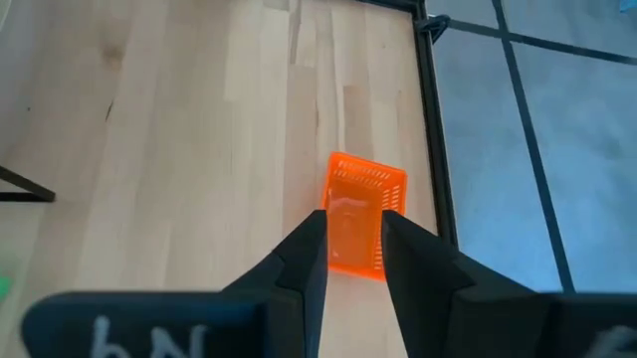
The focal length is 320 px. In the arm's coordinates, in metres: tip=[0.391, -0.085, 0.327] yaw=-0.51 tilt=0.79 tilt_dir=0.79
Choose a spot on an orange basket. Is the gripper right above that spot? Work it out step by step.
Orange basket: at (365, 184)
Going straight down, the gripper lands at: (258, 289)
Gap right in the image ≈ 0.147 m
Gap up in the image ≈ 0.151 m
Image right, in the arm's axes = (cos(yaw), sin(yaw)) = (cos(-0.51), sin(-0.51)) = (0.873, -0.488)
Image up, in the arm's axes = (-sin(yaw), cos(yaw)) = (0.488, 0.873)
Move = gap right × image right + gap up × image up = 0.147 × (0.873, -0.488) + 0.151 × (0.488, 0.873) = (0.202, 0.060) m
Goal = tip + move = (0.391, -0.085) + (0.202, 0.060) = (0.593, -0.025) m
Distance to move = √(0.202² + 0.060²) = 0.211 m
Lined up (within 0.02 m)? 0.211 ≥ 0.02, so no
